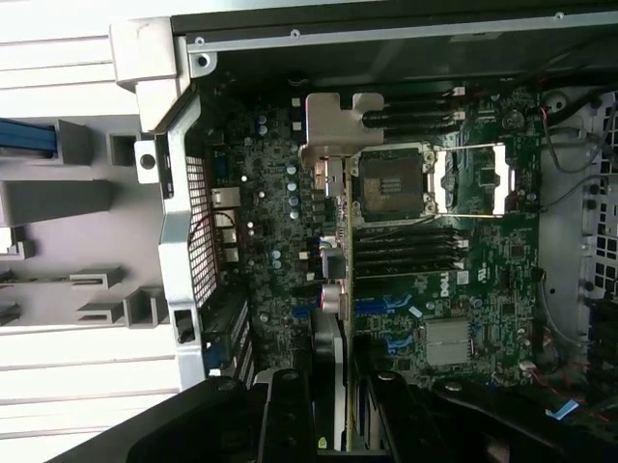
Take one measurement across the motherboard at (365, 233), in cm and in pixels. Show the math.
Real size ≈ 30.4 cm
Opposite edges: (219, 228), (537, 239)
Size in the image = sqrt((537 - 219)^2 + (239 - 228)^2) = 318 px
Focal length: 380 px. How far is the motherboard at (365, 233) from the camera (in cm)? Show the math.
Distance = focal length * real size / size in the image = 380 * 30.4 / 318 = 36.3 cm
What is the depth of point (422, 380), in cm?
38.8
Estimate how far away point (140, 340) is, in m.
0.398
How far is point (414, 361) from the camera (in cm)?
38.4
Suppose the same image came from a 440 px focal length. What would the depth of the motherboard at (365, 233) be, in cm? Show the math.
Distance = focal length * real size / size in the image = 440 * 30.4 / 318 = 42.1 cm
